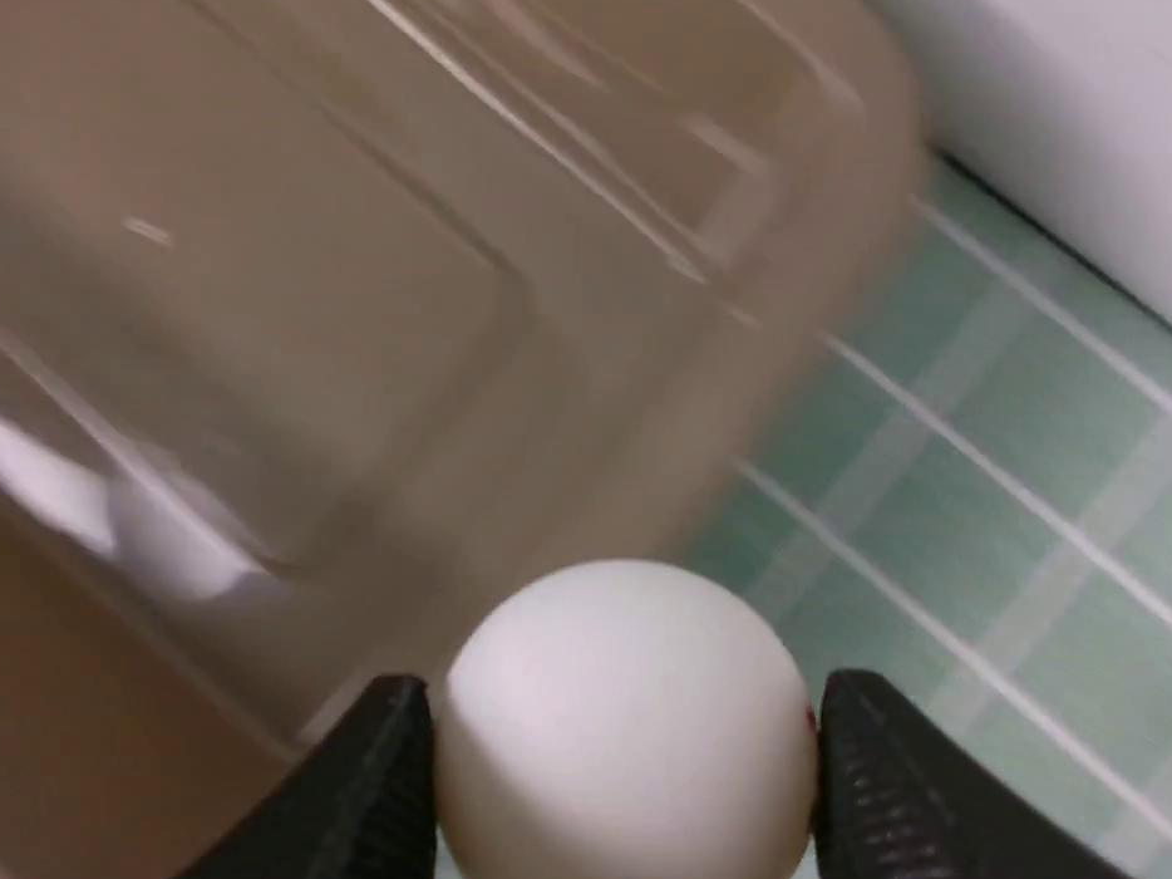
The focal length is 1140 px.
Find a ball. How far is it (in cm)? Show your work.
Location: (626, 750)
Edge pixels: (437, 728), (813, 728)
Apparent span = 813 - 437 = 376 px
Physical span: about 3.6 cm
Distance = focal length * physical span / apparent span = 1140 * 3.6 / 376 = 10.9 cm
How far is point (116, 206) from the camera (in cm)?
29.1
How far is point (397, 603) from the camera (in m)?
0.28
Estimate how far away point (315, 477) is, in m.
0.28
